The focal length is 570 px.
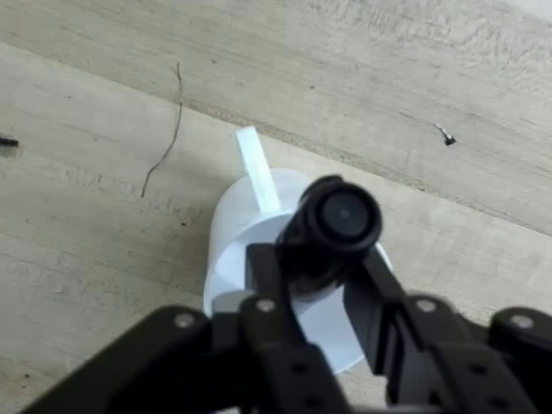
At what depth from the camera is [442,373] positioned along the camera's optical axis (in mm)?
100

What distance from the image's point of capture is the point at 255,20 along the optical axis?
263mm

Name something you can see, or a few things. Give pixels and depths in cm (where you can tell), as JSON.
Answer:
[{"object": "marker", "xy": [334, 229], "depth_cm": 14.2}, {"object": "white cup", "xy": [231, 223]}]

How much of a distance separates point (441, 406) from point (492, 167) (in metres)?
0.220

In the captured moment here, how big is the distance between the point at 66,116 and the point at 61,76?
0.73 inches

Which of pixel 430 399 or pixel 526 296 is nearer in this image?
pixel 430 399

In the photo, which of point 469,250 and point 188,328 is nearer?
point 188,328

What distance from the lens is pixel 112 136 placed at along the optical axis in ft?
0.886

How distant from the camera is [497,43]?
11.04 inches

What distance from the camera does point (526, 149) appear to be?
29.8 cm

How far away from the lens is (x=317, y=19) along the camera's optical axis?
0.266 m

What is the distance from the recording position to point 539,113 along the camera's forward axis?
29.3 centimetres

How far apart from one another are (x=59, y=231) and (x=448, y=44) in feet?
0.682

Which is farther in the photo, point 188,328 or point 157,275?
point 157,275

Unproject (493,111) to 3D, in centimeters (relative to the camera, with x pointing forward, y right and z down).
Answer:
(29.0, 10.3, -4.6)

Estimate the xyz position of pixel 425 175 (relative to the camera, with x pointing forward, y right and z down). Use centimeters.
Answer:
(29.5, 7.3, -1.5)

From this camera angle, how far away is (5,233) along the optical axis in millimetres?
278

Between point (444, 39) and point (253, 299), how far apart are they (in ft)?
0.639
